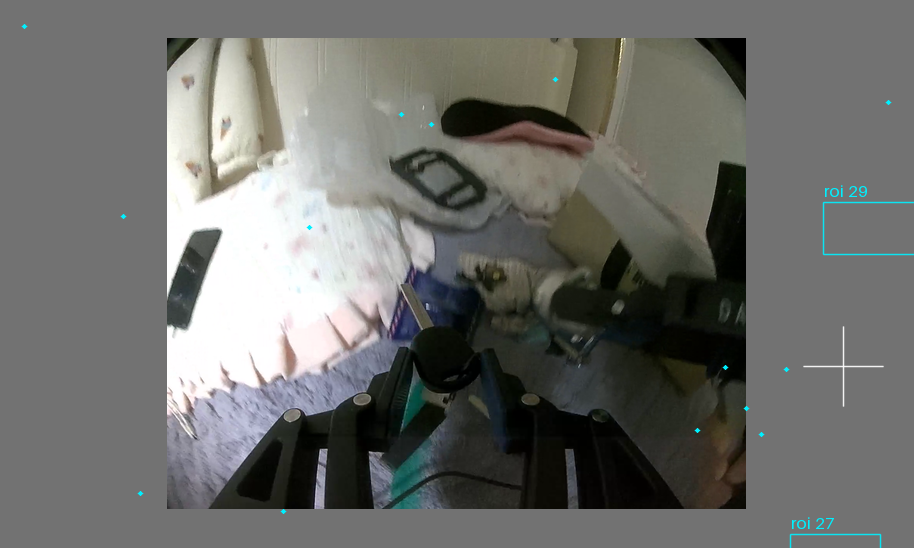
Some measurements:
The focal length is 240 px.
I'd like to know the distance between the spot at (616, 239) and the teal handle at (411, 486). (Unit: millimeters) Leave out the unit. 317
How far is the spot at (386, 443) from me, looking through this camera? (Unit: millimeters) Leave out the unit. 59
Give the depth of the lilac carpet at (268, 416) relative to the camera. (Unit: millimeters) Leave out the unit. 145
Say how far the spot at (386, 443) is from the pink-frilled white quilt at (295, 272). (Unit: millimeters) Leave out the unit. 209
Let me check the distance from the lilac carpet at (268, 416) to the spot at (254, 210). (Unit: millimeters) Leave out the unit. 258
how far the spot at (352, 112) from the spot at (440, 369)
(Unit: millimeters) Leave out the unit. 318
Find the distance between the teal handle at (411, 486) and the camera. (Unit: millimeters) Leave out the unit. 131
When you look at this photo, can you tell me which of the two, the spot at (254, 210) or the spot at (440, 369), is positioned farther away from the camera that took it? spot at (254, 210)
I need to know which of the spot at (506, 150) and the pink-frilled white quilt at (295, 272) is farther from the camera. spot at (506, 150)
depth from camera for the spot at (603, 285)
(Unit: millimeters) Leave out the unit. 251
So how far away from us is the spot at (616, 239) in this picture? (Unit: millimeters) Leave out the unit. 228
